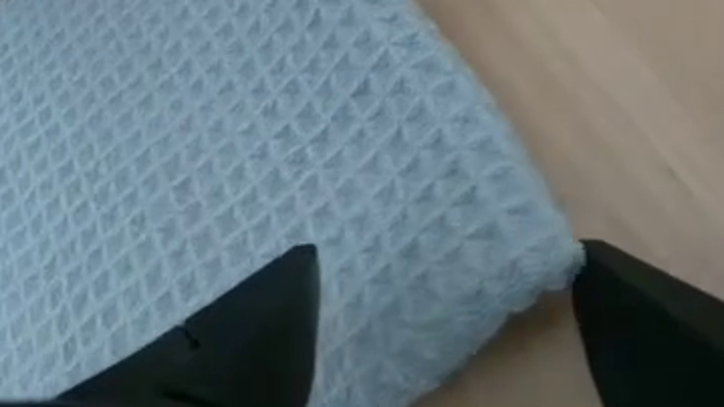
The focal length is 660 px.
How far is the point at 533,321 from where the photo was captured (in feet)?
0.382

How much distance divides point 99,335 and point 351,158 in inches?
2.95

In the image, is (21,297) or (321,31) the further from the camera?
(21,297)

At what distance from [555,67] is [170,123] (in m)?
0.095

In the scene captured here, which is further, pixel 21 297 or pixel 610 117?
pixel 21 297

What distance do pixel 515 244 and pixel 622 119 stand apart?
3.2 centimetres

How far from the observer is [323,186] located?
0.456 feet

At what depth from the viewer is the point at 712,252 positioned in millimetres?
106

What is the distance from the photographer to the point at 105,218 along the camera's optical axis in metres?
0.167

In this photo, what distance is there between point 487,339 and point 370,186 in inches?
1.49

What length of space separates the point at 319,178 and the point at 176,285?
0.042 m

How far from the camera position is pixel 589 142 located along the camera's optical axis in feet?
0.394

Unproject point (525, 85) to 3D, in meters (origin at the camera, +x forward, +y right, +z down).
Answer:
(0.129, 0.033, -0.024)

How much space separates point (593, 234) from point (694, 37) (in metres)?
0.041

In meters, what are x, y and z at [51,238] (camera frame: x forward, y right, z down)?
(0.174, -0.081, 0.009)

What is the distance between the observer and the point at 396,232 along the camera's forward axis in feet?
0.416

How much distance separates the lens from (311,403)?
0.127 m

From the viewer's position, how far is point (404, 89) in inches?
5.28

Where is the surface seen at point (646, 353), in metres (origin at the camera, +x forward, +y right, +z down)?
(0.082, 0.036, 0.019)

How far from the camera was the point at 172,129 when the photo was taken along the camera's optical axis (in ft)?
0.540

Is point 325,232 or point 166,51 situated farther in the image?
point 166,51

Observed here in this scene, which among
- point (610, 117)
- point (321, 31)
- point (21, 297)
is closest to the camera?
point (610, 117)

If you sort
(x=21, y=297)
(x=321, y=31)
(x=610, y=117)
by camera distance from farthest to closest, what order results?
1. (x=21, y=297)
2. (x=321, y=31)
3. (x=610, y=117)
